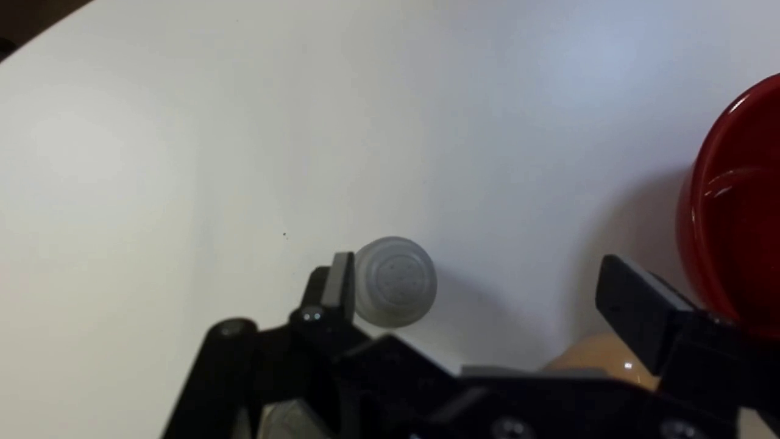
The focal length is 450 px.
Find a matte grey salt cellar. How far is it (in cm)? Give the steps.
Position in the image: (395, 282)
Opposite edges: (395, 236), (396, 328)
Apparent size = sqrt((396 - 395)**2 + (328 - 236)**2) = 92 px
True size ~ 4.0 cm
Distance from the camera = focal length * true size / apparent size = 450 * 4.0 / 92 = 19.6 cm
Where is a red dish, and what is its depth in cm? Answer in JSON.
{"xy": [692, 225], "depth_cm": 20.4}
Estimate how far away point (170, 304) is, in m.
0.245
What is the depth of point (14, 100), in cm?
25.9
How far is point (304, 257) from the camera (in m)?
0.252
